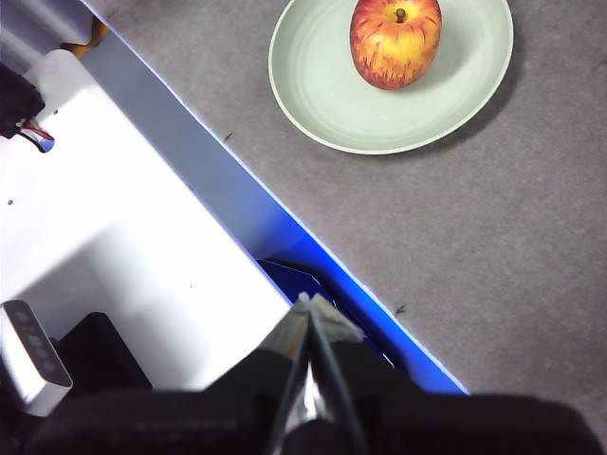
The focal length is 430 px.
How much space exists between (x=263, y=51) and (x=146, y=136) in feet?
0.465

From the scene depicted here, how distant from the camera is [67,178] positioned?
42.6 centimetres

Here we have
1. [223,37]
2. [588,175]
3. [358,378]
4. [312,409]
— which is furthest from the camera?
[223,37]

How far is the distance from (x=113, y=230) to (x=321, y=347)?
34.9cm

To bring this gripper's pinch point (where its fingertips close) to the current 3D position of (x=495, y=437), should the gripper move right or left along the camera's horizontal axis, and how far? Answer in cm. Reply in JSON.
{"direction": "right", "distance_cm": 2.3}

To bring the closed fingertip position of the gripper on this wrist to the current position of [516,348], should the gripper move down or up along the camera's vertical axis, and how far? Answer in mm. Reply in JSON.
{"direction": "down", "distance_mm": 58}

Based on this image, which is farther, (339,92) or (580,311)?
(339,92)

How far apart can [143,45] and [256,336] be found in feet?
1.066

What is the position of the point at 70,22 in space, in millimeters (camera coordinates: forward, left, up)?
(1402, 787, 668)

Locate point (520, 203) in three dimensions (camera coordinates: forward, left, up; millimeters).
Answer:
(320, -156, 17)

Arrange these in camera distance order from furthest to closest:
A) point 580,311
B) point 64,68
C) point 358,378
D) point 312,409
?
point 64,68 → point 580,311 → point 312,409 → point 358,378

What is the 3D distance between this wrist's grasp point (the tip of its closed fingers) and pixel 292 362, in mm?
42

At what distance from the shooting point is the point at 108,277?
38.7 cm

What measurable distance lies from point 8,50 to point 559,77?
61.00 inches

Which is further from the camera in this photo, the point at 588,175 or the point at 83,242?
the point at 83,242

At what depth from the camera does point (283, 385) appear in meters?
0.082

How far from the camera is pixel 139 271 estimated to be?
0.380 meters

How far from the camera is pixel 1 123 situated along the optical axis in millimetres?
436

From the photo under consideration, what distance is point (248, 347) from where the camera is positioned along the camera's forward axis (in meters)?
0.340

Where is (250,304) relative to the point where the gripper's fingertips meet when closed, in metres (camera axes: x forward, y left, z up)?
(0.215, 0.049, -0.038)

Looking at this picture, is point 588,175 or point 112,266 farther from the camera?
point 112,266

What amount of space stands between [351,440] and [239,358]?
28.5 centimetres

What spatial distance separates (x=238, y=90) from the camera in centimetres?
40.7

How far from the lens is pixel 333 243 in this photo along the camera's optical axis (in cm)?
34.6

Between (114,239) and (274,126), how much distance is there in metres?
0.180

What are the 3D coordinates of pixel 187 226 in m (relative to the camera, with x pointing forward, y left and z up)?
(0.380, 0.110, 0.000)

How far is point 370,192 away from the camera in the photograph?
1.149ft
